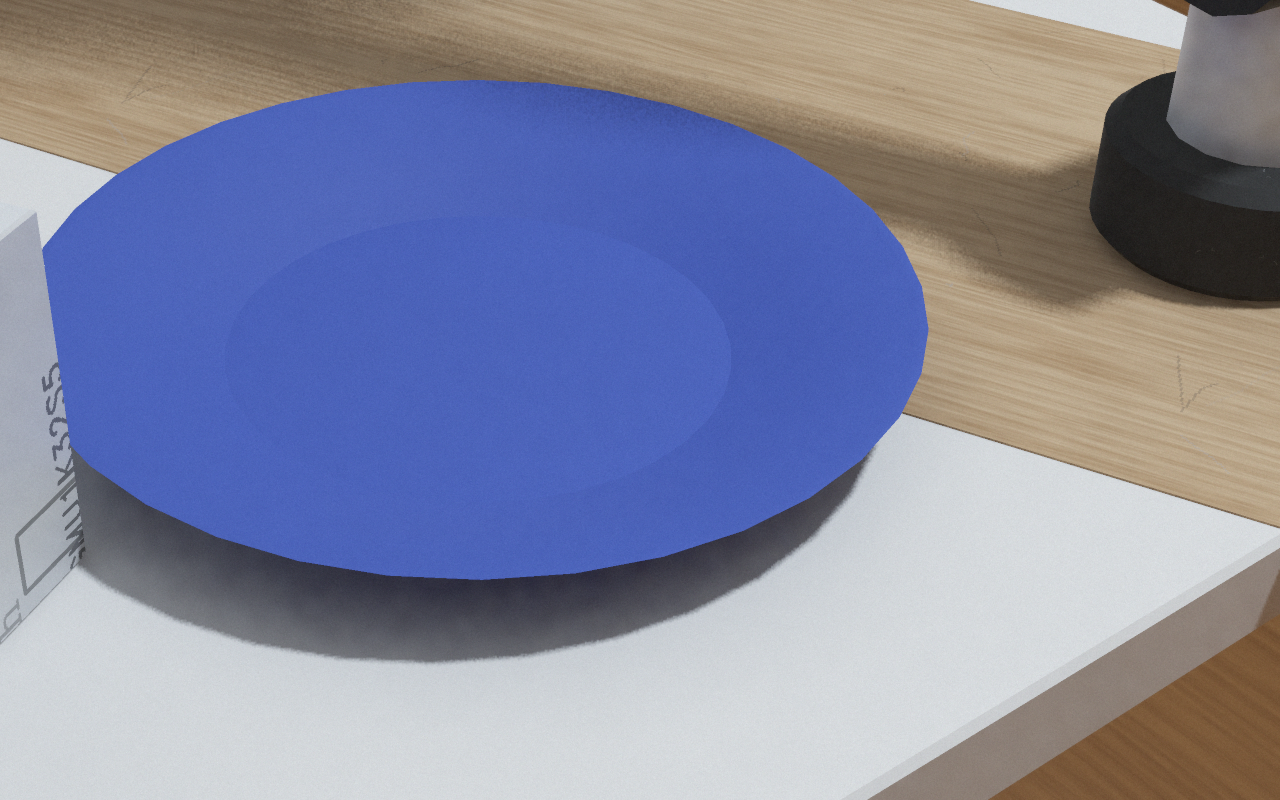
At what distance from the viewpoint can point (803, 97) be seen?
680 mm

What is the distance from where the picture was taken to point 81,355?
0.519 m

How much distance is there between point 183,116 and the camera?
0.654 m

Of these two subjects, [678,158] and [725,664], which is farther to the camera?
[678,158]

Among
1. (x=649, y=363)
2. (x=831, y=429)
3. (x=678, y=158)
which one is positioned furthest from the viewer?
(x=678, y=158)

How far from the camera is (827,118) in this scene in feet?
2.196

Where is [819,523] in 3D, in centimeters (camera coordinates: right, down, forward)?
(4.2, 2.9, 50.7)

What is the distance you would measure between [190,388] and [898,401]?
0.567 feet

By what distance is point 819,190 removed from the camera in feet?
1.942

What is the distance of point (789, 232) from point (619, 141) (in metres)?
0.065

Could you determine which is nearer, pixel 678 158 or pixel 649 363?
pixel 649 363

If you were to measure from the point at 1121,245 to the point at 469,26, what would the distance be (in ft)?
0.772

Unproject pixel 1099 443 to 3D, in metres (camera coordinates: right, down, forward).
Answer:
(0.115, 0.011, 0.536)

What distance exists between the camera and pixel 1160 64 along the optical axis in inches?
27.92

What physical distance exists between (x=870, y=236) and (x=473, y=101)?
13.1cm

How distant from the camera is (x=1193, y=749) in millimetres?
1409

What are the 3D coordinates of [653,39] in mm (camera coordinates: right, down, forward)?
(4, -119, 709)

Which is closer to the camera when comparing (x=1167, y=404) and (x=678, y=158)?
(x=1167, y=404)

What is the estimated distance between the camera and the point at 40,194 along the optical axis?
2.017 ft

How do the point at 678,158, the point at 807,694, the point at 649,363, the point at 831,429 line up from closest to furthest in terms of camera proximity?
the point at 807,694 → the point at 831,429 → the point at 649,363 → the point at 678,158

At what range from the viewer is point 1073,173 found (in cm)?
64.7

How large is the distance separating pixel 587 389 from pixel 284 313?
0.085 metres

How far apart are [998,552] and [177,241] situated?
0.762ft
